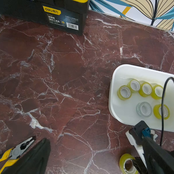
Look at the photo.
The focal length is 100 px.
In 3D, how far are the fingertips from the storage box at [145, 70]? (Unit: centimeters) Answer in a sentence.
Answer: The gap from the gripper tips to the storage box at [145, 70] is around 28.1 cm.
